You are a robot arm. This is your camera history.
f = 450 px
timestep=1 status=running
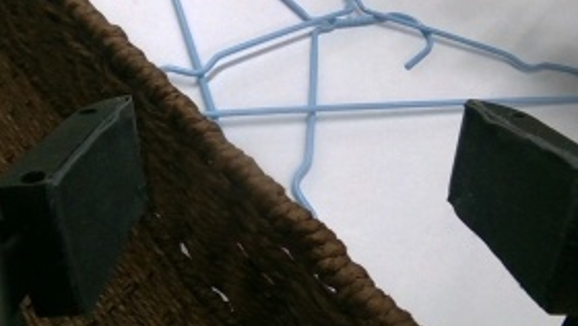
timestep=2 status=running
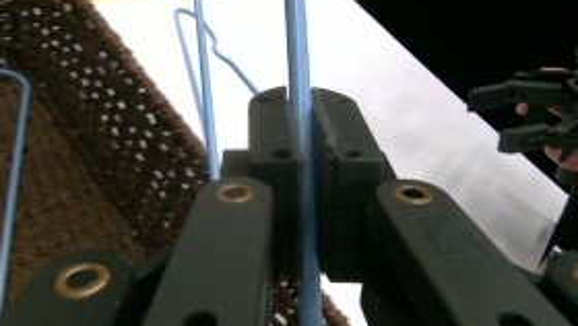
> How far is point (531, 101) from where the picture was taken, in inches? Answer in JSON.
{"result_in": 18.1}
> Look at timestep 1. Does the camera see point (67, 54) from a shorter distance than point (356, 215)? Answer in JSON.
{"result": true}
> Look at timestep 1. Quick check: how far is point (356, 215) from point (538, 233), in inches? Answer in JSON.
{"result_in": 7.3}
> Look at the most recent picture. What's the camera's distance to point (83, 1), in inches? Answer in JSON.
{"result_in": 10.0}
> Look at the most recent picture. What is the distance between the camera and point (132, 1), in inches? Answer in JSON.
{"result_in": 18.6}
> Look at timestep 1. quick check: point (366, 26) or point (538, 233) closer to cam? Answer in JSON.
{"result": "point (538, 233)"}
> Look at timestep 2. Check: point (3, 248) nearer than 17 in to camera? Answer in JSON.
{"result": true}
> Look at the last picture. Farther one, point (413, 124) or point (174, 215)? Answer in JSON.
{"result": "point (413, 124)"}
